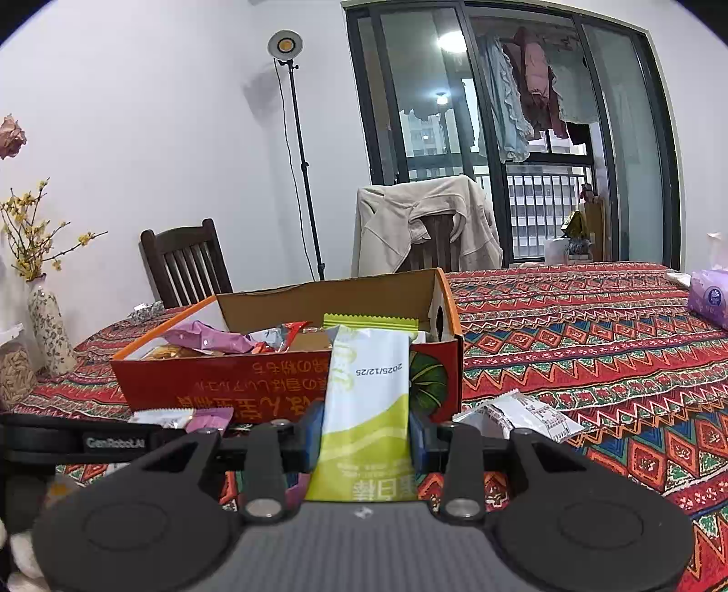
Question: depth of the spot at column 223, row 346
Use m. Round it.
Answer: Around 0.3 m

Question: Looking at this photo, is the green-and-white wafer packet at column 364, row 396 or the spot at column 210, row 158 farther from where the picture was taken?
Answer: The spot at column 210, row 158

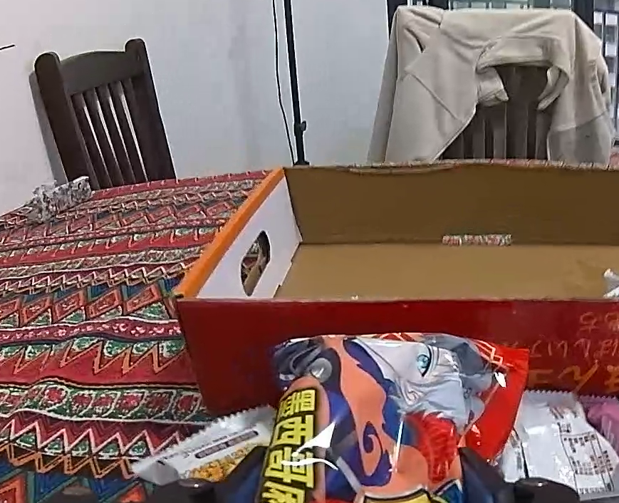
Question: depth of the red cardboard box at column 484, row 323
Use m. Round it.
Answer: Around 0.2 m

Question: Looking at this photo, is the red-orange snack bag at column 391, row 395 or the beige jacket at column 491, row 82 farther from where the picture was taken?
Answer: The beige jacket

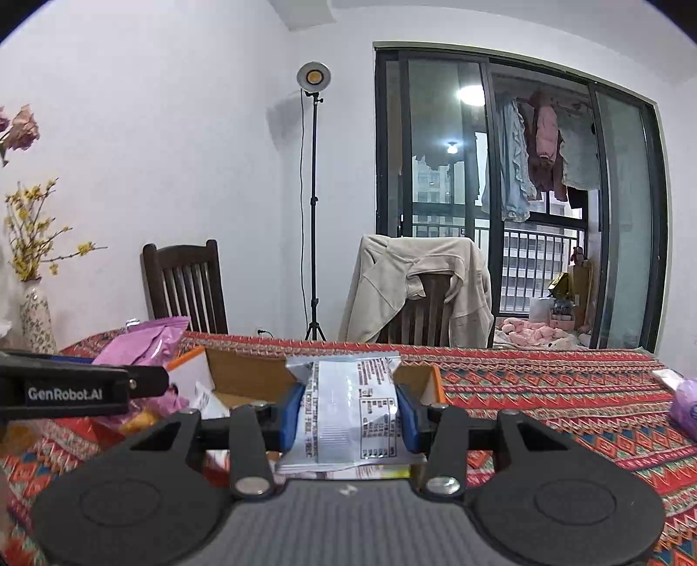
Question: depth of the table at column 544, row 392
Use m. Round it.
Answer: Around 0.4 m

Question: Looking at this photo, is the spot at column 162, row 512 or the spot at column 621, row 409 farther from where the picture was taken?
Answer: The spot at column 621, row 409

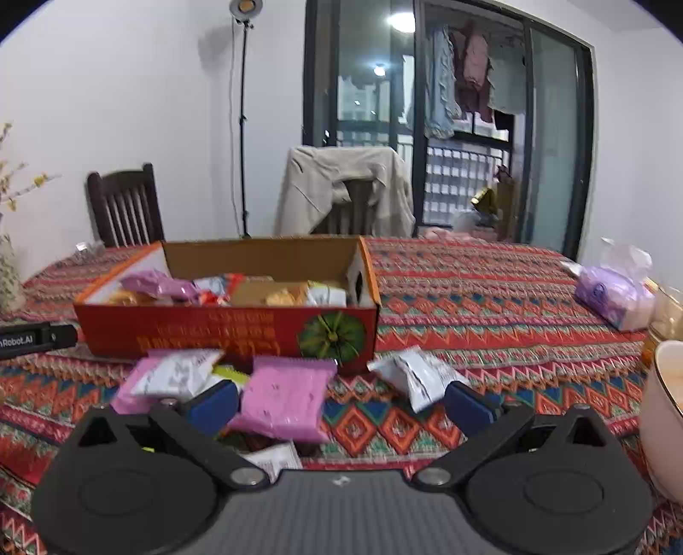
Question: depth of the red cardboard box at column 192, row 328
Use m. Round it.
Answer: Around 0.3 m

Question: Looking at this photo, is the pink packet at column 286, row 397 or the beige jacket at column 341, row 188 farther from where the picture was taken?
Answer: The beige jacket

